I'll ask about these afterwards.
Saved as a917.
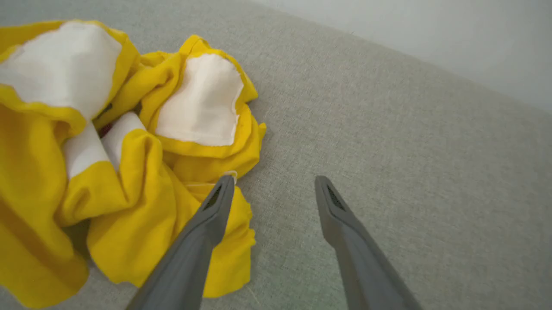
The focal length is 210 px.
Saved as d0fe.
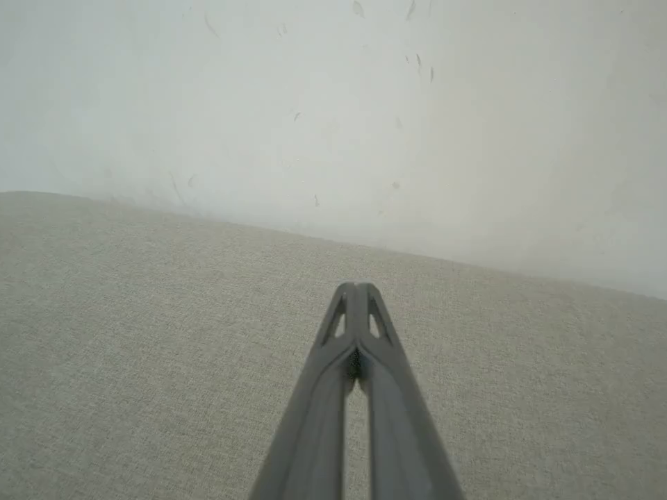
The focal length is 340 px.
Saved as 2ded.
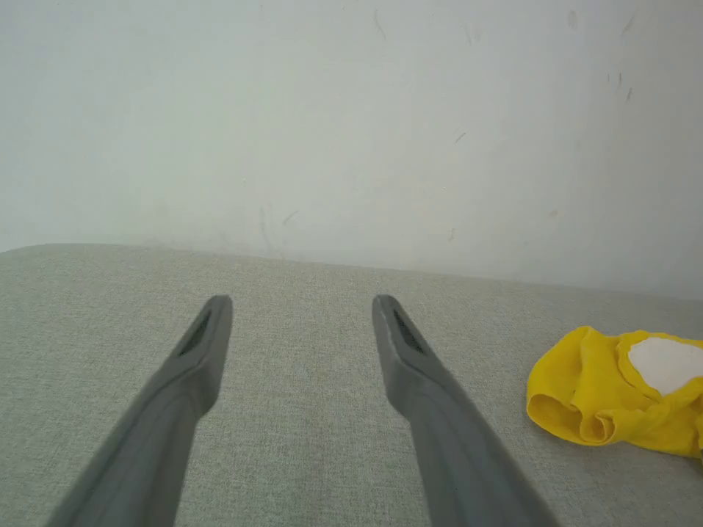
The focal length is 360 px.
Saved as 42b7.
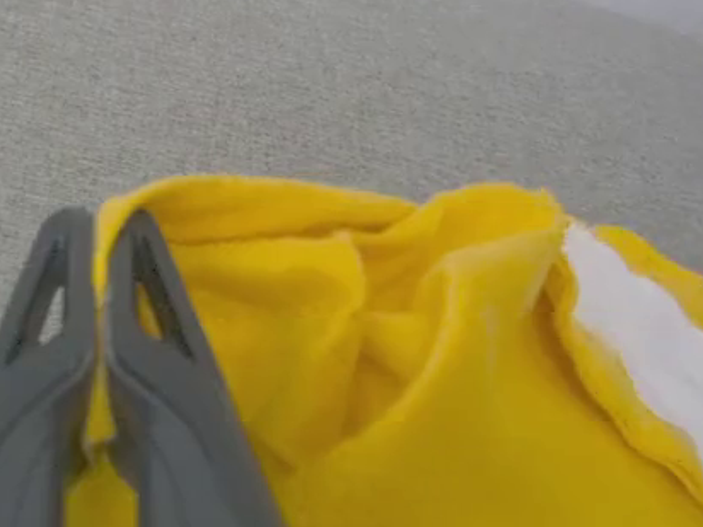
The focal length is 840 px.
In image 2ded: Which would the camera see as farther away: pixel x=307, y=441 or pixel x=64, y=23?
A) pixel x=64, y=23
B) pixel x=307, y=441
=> A
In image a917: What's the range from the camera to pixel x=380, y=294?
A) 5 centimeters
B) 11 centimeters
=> A
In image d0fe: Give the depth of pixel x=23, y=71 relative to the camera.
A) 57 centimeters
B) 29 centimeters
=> A
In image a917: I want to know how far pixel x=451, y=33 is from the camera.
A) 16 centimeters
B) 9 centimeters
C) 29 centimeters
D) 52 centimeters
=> C
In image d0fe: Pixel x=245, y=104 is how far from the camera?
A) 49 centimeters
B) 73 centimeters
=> A
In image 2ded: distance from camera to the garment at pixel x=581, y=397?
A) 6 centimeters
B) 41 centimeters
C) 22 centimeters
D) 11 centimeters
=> C
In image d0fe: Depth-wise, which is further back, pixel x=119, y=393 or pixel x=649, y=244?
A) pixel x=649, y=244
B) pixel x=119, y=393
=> A
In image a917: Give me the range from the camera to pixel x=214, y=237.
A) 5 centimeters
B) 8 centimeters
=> B
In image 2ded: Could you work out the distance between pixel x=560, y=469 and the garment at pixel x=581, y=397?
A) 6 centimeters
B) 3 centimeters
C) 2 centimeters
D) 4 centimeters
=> D
